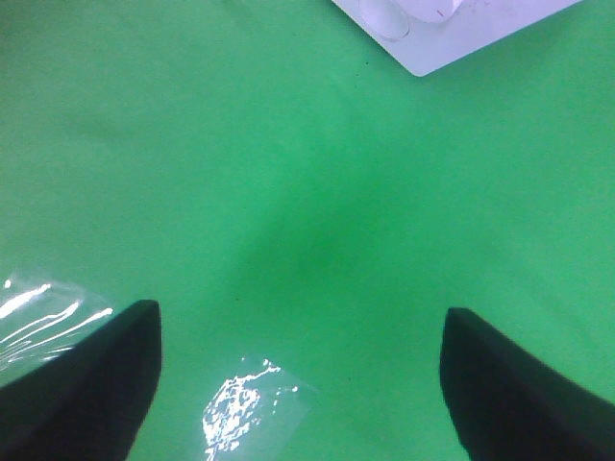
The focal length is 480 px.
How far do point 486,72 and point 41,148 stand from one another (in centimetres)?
28.7

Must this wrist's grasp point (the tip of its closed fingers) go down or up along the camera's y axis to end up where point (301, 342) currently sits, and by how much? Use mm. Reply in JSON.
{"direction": "down", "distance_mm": 53}

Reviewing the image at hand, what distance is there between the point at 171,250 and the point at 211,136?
73 millimetres

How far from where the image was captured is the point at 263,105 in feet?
0.986

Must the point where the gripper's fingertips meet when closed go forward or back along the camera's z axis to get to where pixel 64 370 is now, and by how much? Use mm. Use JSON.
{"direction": "back", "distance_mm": 39}

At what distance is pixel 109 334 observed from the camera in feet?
0.313

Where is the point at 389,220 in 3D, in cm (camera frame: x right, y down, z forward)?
(5.5, 0.5, 32.4)

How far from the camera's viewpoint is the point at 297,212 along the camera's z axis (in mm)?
309

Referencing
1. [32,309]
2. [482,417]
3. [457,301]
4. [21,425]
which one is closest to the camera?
[21,425]

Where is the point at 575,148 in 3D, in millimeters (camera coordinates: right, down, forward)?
(195, -47, 355)

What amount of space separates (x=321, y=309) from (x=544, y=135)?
20.3 cm

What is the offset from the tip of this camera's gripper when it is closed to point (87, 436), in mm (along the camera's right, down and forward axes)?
(-36, 5, -41)

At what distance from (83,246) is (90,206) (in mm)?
23

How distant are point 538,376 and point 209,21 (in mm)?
268

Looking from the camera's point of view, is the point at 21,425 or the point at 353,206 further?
the point at 353,206

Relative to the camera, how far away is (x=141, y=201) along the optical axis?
11.28 inches

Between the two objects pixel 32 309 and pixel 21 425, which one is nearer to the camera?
pixel 21 425

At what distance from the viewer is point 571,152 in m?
0.355

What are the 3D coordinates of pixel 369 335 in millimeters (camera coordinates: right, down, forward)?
(41, 83, 324)

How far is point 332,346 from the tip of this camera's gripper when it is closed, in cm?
20.6

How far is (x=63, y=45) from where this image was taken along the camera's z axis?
0.895ft

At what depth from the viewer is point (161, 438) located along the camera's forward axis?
29.7cm

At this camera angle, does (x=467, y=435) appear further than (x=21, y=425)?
Yes

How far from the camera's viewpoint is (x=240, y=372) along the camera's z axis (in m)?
0.305

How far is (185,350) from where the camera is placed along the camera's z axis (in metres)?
0.297

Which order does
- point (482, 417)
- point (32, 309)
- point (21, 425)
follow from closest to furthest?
point (21, 425) < point (482, 417) < point (32, 309)

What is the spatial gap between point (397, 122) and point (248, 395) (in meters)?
0.202
